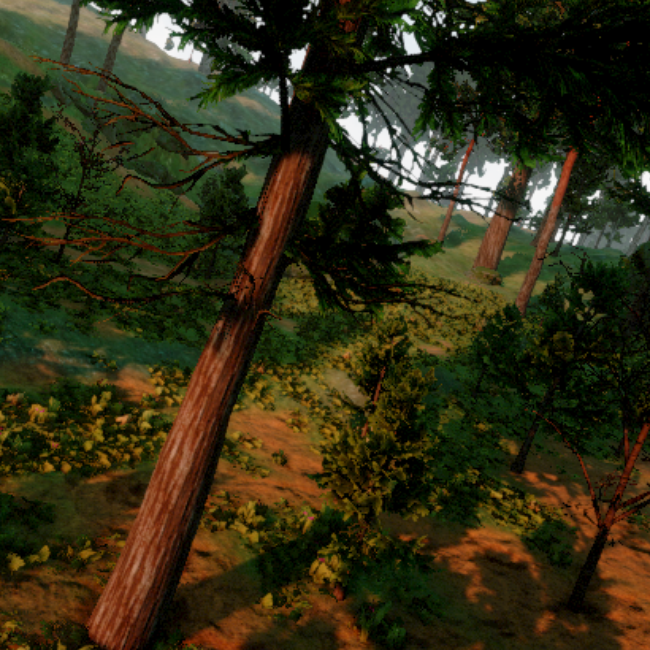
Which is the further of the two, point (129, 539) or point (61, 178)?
point (61, 178)

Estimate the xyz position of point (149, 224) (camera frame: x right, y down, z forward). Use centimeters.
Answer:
(-1085, -619, 3137)

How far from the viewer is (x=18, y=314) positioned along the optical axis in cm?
1313

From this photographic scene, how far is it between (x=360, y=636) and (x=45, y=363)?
966cm

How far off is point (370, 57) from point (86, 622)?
6.80 metres

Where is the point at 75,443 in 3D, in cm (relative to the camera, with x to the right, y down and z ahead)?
(-486, 231, 977)

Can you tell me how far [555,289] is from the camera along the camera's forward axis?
31.7 metres

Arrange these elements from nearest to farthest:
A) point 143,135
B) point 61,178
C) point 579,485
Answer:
point 579,485, point 61,178, point 143,135

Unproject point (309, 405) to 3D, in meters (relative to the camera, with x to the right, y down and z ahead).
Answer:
(-0.47, 2.47, 15.47)

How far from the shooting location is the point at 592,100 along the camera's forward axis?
4.65 m

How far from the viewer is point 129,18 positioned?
3.96m

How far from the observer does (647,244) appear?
143ft

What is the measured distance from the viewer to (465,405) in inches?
716

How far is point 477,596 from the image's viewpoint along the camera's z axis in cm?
851

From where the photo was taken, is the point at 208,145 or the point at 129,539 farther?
the point at 208,145

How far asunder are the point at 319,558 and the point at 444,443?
813 cm

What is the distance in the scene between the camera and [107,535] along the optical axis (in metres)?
7.34

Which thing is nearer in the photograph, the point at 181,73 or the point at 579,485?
the point at 579,485

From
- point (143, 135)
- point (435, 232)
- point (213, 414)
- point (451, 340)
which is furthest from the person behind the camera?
point (435, 232)

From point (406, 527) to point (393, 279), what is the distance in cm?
536

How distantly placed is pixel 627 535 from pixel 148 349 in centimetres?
1357

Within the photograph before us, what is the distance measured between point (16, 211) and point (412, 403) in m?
12.4

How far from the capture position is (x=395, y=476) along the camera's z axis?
6689mm
